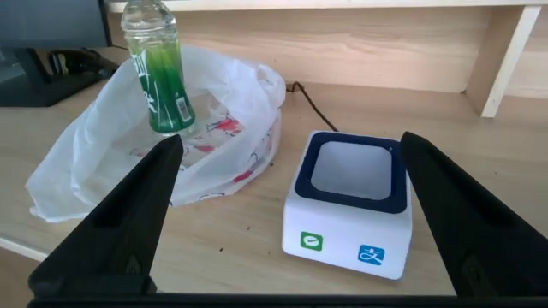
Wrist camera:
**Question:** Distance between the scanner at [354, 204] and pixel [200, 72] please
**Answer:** 38.2 cm

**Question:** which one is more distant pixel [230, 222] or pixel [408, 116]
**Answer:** Pixel [408, 116]

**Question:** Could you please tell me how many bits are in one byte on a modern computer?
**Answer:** Eight bits

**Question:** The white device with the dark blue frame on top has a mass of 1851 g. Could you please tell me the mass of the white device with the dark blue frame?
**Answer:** Its mass is 1851 g.

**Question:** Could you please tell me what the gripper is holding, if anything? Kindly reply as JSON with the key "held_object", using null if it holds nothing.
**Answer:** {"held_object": null}

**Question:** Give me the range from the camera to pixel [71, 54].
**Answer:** 73.1 cm

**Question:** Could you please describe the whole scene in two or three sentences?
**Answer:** A light wooden desk with a matching back panel and shelf fills most of the view. A crumpled white plastic bag and a bottle with a green label are on the left, near some black equipment, while a white device with a dark blue frame on top is on the right. Two black gripper fingers reach in from the bottom corners.

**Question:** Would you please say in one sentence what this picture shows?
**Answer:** The picture shows a bottle with a green label, a white plastic bag and a white box-shaped device on a light wooden surface, with black gripper fingers in the foreground.

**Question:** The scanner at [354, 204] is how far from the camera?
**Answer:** 22.5 cm

